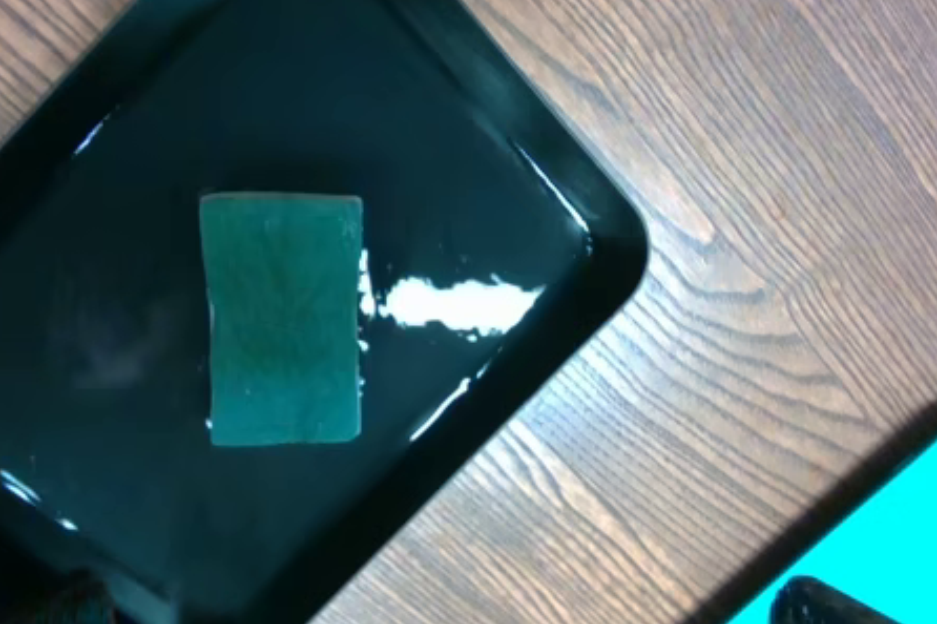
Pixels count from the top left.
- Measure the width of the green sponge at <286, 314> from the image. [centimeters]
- Roughly 5.2 cm.
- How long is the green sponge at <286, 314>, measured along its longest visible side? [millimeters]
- Roughly 90 mm.
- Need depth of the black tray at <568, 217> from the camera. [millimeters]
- Roughly 289 mm.
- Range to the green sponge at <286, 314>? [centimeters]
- Roughly 24.4 cm.
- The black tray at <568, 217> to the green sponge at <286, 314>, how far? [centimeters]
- Roughly 12.6 cm.
